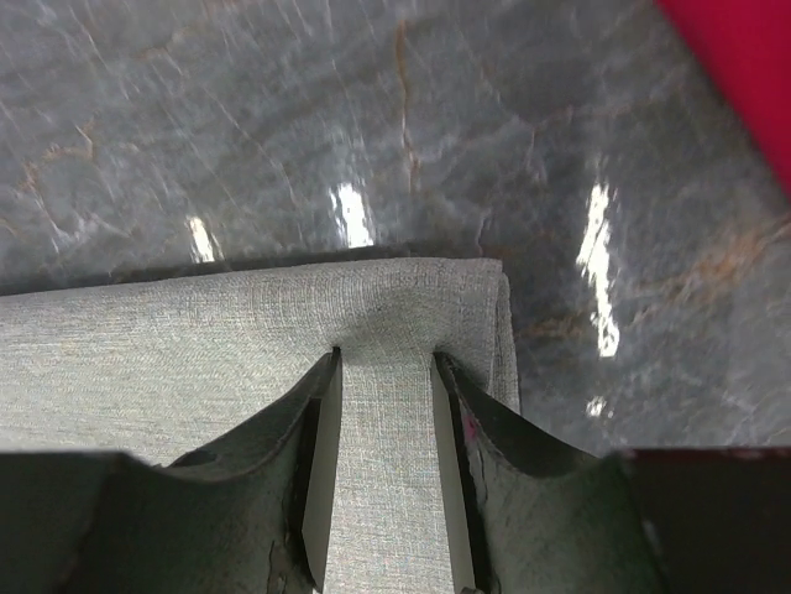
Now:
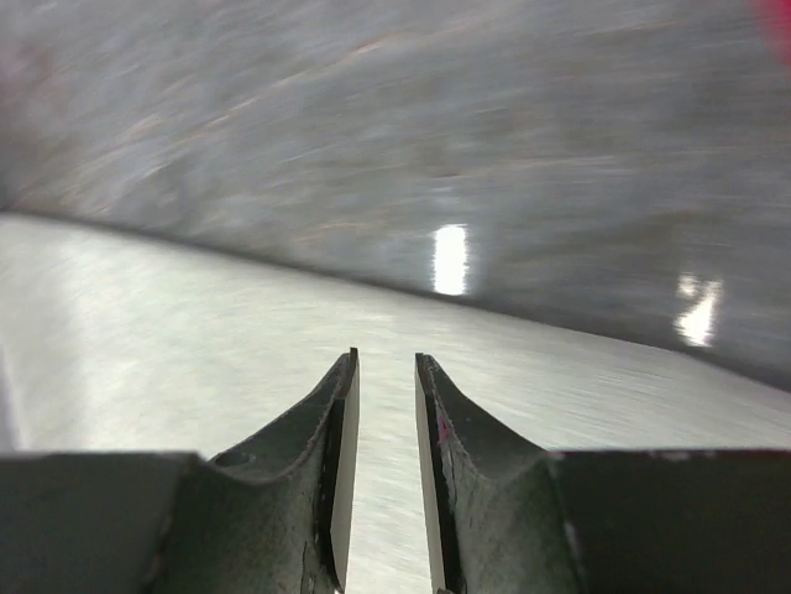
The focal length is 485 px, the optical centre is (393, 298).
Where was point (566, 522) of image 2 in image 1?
on the gripper
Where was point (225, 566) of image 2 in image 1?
on the gripper
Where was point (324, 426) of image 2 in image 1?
on the gripper
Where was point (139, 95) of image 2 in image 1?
out of view
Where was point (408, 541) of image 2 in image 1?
hidden
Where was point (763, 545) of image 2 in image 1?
on the gripper
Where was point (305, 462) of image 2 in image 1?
on the gripper
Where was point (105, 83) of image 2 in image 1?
out of view
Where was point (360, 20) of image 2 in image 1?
out of view
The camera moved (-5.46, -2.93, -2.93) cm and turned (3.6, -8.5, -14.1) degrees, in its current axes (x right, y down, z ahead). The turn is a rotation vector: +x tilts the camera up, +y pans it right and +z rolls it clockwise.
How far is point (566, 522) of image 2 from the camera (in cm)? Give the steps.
Same point in image 1: it moves with the camera, so can't triangulate
Depth ≈ 3.8 cm
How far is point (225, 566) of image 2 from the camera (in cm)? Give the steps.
Same point in image 1: it moves with the camera, so can't triangulate
Depth ≈ 4.7 cm
